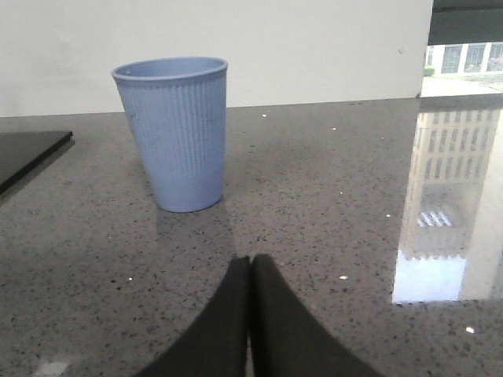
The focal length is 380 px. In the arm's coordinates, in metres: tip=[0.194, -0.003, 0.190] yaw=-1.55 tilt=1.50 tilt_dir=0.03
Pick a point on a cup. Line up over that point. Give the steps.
Cup: pixel (176, 130)
Where the gripper would land: below the picture
Offset right in the picture ≈ -0.051 m
Offset up in the picture ≈ 0.159 m
Picture right, in the arm's axes = (cos(yaw), sin(yaw)) = (cos(-1.55), sin(-1.55)) = (0.021, -1.000)
Picture up, in the arm's axes = (-sin(yaw), cos(yaw)) = (1.000, 0.021)
Move = offset right × picture right + offset up × picture up = -0.051 × (0.021, -1.000) + 0.159 × (1.000, 0.021) = (0.158, 0.054) m
Goal = tip + move = (0.194, -0.003) + (0.158, 0.054) = (0.352, 0.051) m
Distance to move = √(0.158² + 0.054²) = 0.167 m
Lined up to begin with (within 0.02 m)? 0.167 ≥ 0.02, so no
